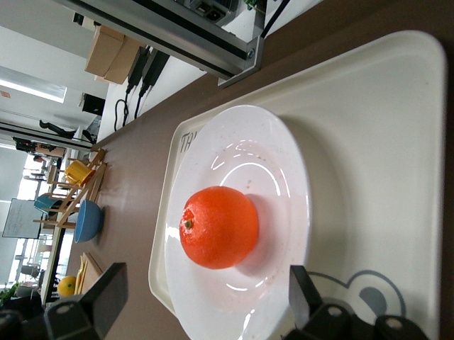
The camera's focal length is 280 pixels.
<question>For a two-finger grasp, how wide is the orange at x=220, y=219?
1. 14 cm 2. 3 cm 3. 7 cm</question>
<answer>3.</answer>
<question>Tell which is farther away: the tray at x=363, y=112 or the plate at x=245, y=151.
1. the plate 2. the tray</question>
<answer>1.</answer>
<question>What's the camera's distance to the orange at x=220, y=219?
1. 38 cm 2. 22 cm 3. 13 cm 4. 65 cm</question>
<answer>2.</answer>
